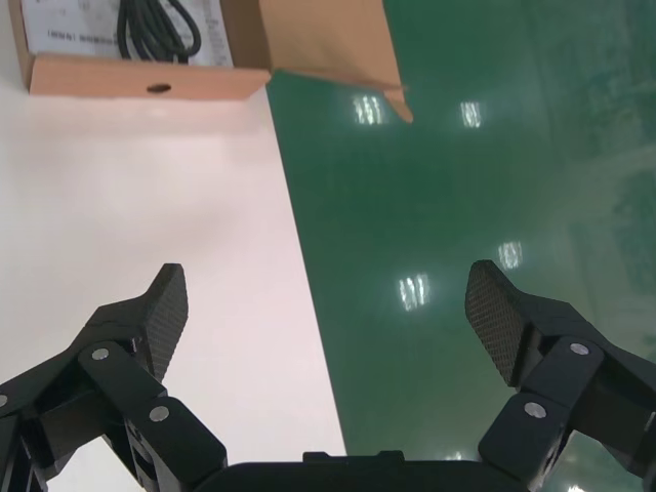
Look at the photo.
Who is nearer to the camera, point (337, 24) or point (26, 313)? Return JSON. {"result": "point (26, 313)"}
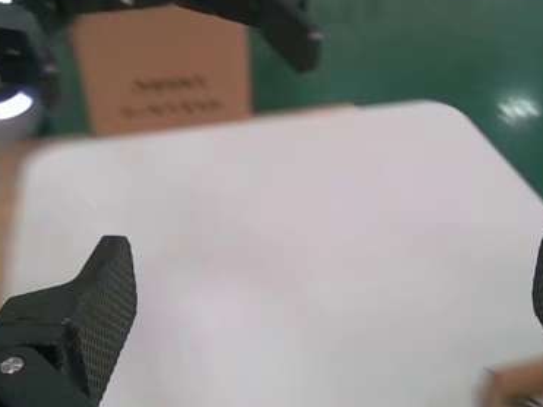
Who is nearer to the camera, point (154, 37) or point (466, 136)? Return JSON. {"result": "point (466, 136)"}
